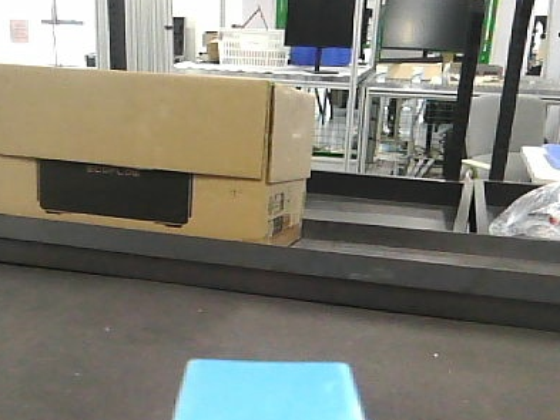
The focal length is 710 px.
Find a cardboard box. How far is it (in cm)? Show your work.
Position in the image: (168, 153)
Opposite edges: (129, 227), (143, 72)
Apparent span = √((143 - 129)² + (227 - 72)²) = 156 px
Actual span ≈ 21.4 cm
Distance from the camera = focal length × actual span / apparent span = 710 × 21.4 / 156 = 97.4 cm
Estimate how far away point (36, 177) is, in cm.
103.7
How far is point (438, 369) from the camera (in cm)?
79.5
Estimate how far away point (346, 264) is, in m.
0.925
